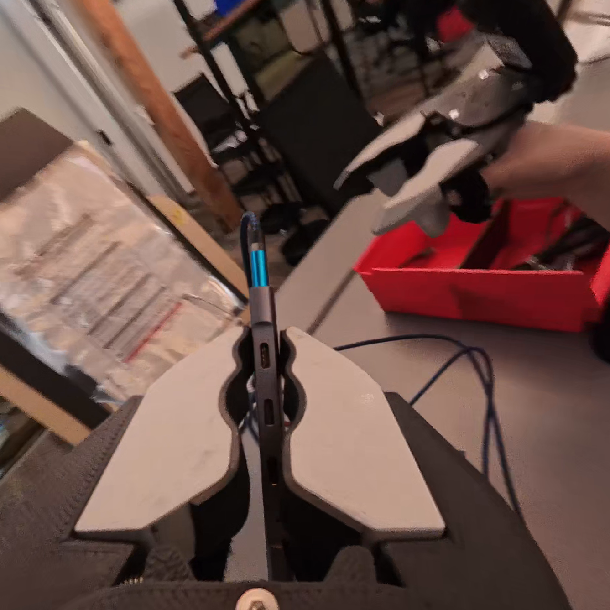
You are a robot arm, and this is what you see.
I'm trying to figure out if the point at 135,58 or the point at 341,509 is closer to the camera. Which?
The point at 341,509.

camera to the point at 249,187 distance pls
266.5 cm.

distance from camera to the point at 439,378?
49.8 cm.

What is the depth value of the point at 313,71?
122.3 cm.

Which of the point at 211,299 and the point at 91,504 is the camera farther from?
The point at 211,299.

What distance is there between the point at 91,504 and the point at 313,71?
136.9 cm.

